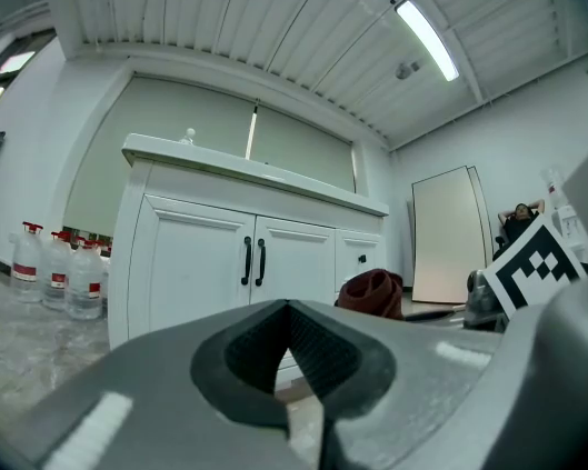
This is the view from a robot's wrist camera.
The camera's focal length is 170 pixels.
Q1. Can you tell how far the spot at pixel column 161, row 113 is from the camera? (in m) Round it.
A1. 1.25 metres.

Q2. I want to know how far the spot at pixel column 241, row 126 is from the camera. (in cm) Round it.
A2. 171 centimetres.

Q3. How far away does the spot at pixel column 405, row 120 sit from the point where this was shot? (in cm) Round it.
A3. 224 centimetres.

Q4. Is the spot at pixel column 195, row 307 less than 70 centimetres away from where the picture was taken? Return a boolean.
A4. True

